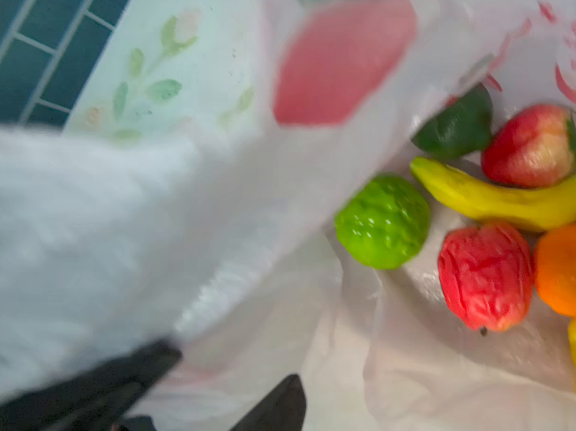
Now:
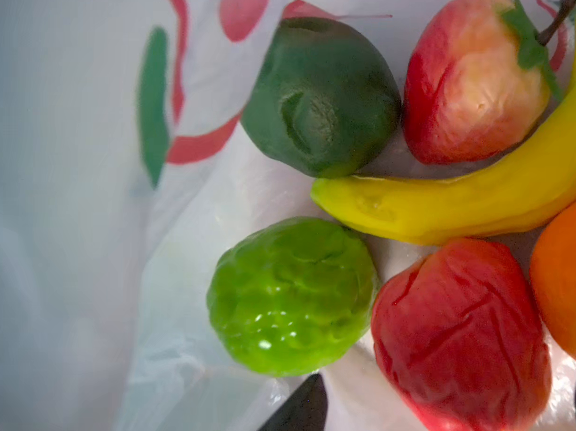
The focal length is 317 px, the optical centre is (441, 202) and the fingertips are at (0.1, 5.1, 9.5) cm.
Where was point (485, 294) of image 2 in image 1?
[516, 248]
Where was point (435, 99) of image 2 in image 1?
[520, 146]
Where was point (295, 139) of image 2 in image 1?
[439, 127]
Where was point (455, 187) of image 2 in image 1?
[508, 193]
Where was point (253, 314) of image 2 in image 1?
[375, 217]
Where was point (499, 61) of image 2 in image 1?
[560, 142]
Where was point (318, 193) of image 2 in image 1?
[417, 165]
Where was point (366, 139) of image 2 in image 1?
[471, 147]
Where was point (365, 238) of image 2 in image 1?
[432, 204]
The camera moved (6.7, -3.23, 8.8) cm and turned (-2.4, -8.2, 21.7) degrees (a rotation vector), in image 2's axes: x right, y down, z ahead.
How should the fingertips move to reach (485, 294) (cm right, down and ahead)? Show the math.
Match in image 1: (516, 248)
Lens distortion: small
With the camera's turn undone = (516, 248) rotated by (2.4, 8.2, -21.7) degrees = (574, 196)
Parallax in y = 196 − 294 = -98 px
Pixels from centre = 196 − 202 = -6 px
Depth = (focal length × move down − pixels from centre × move ahead) ÷ parallax = (317 × (-3.23) − (-6) × 8.8) ÷ (-98) = (-1023.91 − (-52.8)) ÷ (-98) = -971.11 ÷ (-98) = 9.9 cm
Right of the camera ≈ 1.3 cm
Down from the camera ≈ 2.7 cm
Offset = (right, down, depth) − fingertips = (1.3, 2.7, 9.9) − (0.1, 5.1, 9.5) = (1.2, -2.4, 0.4) cm
Between the fingers? no
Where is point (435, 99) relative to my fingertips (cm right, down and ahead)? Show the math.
Match in image 1: (520, 146)
Lens distortion: small
With the camera's turn undone = (520, 146) rotated by (2.4, 8.2, -21.7) degrees = (539, 94)
Parallax in x = 539 − 435 = 104 px
Pixels from centre = 539 − 441 = 98 px
Depth = (focal length × move right − pixels from centre × move ahead) ÷ parallax = (317 × 6.7 − 98 × 8.8) ÷ 104 = (2123.9 − 862.4) ÷ 104 = 1261.5 ÷ 104 = 12.1 cm
Right of the camera ≈ -0.2 cm
Down from the camera ≈ -3.7 cm
Offset = (right, down, depth) − fingertips = (-0.2, -3.7, 12.1) − (0.1, 5.1, 9.5) = (-0.3, -8.8, 2.6) cm
Between the fingers? no
